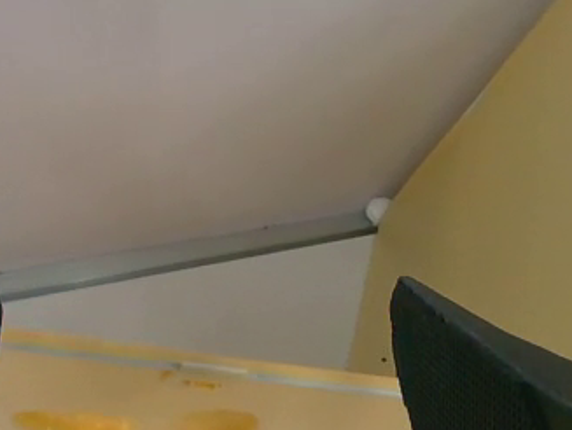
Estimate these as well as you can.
Estimate the true distance between the point at (58, 30) and the point at (520, 315). [millimeters] Return JSON.
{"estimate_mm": 296}
Give me the depth of the point at (83, 175). [millimeters] Return JSON.
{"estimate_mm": 491}
Looking at this photo, would you say the point at (62, 364) is nearer to the camera than the point at (58, 30)? Return JSON.
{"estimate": true}
Work out how far the point at (18, 409) is from the camera's viewpoint. [millimeters] Return JSON.
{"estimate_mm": 243}
From where this photo was taken, how far away is the point at (495, 70) (millimeters)? Return JSON.
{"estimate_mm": 583}
Is the point at (520, 315) nearer to the camera than the point at (537, 131), or the other way round? Return JSON.
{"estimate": "point at (520, 315)"}
